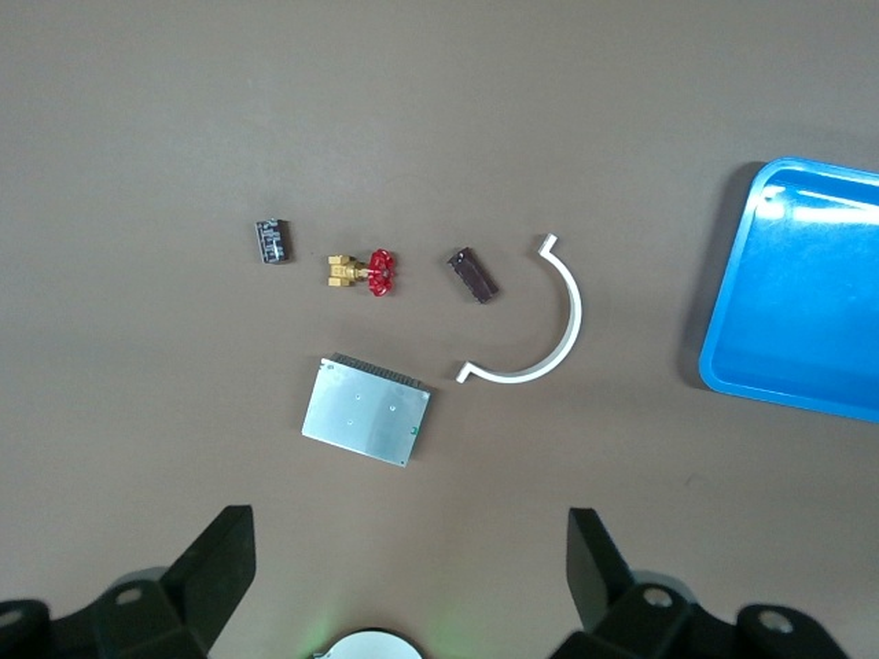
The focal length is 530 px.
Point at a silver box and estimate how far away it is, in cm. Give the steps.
Position in the image: (367, 408)
Edges: (313, 392), (419, 426)
Size in the image = sqrt((419 - 313)^2 + (426 - 392)^2) = 111 px
Physical size: about 12.9 cm
Distance = focal length * physical size / size in the image = 530 * 12.9 / 111 = 61.6 cm
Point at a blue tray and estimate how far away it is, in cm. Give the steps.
Position in the image: (791, 339)
Edges: (786, 403), (831, 165)
Size in the image = sqrt((831 - 786)^2 + (403 - 165)^2) = 242 px
Physical size: about 26.4 cm
Distance = focal length * physical size / size in the image = 530 * 26.4 / 242 = 57.8 cm
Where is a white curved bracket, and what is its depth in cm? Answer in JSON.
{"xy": [574, 319], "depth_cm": 60.5}
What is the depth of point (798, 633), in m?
0.09
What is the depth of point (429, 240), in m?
0.61
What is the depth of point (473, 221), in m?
0.61
